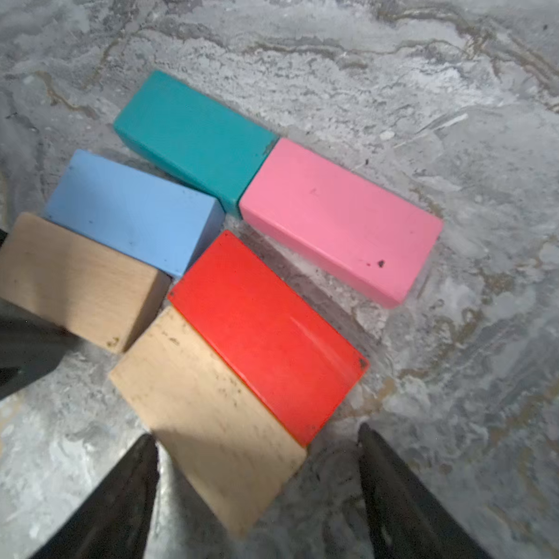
need width of the red rectangular block at (266, 334)
Give it in cm. Leave out the unit.
3

Compute the depth of the red rectangular block at (266, 334) in camera coordinates. Give it in cm. Leave out the unit.
9

Quick question, how long is the red rectangular block at (266, 334), in cm? Leave out the unit.
6

